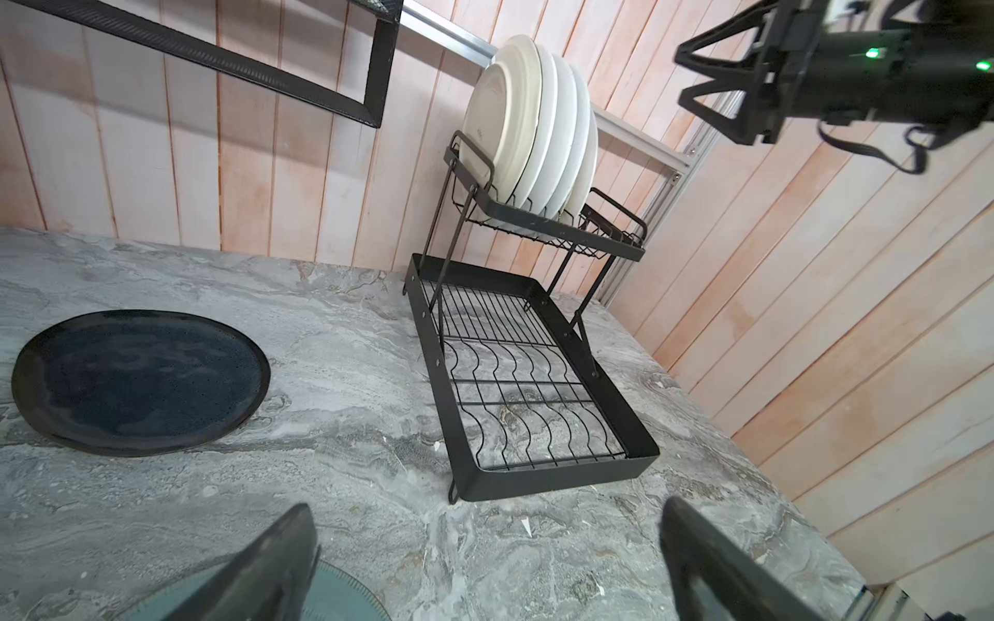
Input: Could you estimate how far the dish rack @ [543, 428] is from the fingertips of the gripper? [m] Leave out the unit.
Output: 0.441
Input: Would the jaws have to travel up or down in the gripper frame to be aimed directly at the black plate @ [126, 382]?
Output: down
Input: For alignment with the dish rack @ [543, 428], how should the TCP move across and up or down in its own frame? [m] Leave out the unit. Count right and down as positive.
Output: (0.089, 0.277)
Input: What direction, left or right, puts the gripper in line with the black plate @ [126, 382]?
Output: left
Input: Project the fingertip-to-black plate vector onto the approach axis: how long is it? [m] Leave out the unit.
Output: 0.217
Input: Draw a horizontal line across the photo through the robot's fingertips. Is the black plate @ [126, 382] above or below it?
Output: above
